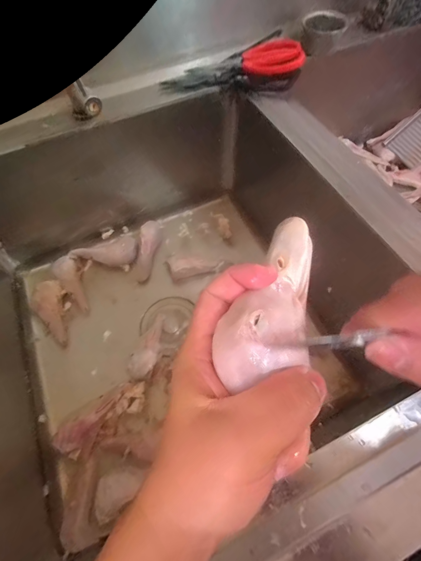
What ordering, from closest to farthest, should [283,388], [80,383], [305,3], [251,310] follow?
[283,388], [251,310], [80,383], [305,3]

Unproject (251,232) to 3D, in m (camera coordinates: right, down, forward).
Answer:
(0.086, -0.100, 0.634)

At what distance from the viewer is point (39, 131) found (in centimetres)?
45.0

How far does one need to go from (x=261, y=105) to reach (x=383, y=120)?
1.746 feet

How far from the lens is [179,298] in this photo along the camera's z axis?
0.575 m

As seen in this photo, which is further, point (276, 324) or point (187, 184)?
point (187, 184)

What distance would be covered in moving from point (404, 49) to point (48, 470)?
984 millimetres

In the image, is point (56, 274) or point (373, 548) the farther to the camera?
point (56, 274)

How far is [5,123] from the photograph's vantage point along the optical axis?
0.446m

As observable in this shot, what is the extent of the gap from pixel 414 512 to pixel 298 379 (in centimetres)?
16.9

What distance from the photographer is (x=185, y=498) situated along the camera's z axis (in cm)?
13.4

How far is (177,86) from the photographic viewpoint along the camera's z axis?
0.500 metres

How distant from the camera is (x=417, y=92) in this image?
69.3cm

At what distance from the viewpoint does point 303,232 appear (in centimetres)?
20.2

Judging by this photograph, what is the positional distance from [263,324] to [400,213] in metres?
0.289

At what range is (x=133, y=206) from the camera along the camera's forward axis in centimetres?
61.9

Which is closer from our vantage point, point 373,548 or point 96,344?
point 373,548

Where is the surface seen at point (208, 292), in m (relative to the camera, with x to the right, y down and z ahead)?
(-0.001, 0.007, 0.173)

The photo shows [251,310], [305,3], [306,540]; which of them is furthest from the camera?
[305,3]

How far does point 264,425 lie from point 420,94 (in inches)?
34.92

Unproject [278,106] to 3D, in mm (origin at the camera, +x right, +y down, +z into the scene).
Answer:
(104, -264, 456)

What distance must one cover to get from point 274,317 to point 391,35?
67.3cm

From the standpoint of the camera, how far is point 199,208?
648mm
